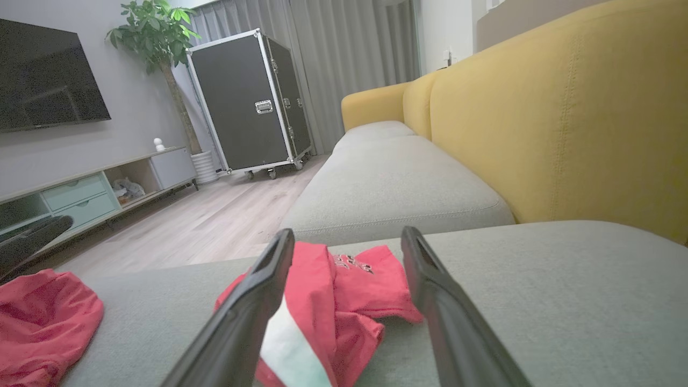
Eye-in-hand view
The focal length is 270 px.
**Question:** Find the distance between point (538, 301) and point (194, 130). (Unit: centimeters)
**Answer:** 370.4

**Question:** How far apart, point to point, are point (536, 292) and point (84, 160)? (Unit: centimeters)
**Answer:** 299.6

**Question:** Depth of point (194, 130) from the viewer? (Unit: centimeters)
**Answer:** 317.4

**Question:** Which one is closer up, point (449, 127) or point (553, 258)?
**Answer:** point (553, 258)

